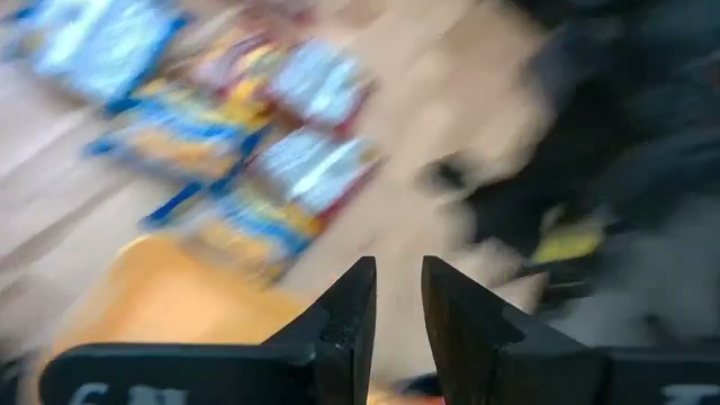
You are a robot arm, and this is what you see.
Of the point at 108,263 and the point at 502,54, the one with the larger depth is the point at 502,54.
Measured point to point, the point at 21,65 and the point at 66,246 are 19.7 cm apart.
The depth of the point at 57,147 is 35.9 cm.
From the lens, the point at 155,331 is about 34.2 cm away.
Relative to the camera, the point at 3,207 sits at a depth of 32.9 cm.
The actual distance between the point at 502,54 and the point at 155,331 is close to 66.2 cm.
